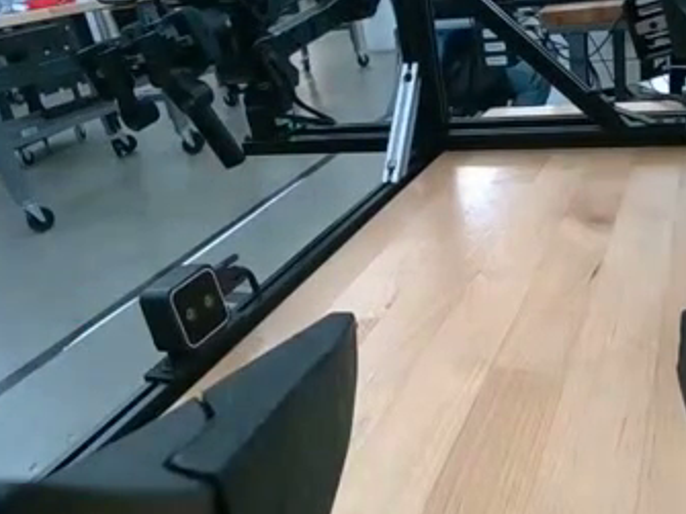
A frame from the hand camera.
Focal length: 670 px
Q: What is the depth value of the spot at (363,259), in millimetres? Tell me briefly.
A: Measured from the camera, the spot at (363,259) is 577 millimetres away.
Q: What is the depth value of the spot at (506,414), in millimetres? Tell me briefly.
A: Measured from the camera, the spot at (506,414) is 353 millimetres away.
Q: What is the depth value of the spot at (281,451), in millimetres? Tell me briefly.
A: Measured from the camera, the spot at (281,451) is 76 millimetres away.
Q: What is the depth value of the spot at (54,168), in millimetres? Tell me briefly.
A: Measured from the camera, the spot at (54,168) is 4153 millimetres away.
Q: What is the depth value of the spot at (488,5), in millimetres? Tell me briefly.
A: Measured from the camera, the spot at (488,5) is 692 millimetres away.
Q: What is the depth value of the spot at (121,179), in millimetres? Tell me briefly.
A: Measured from the camera, the spot at (121,179) is 3649 millimetres away.
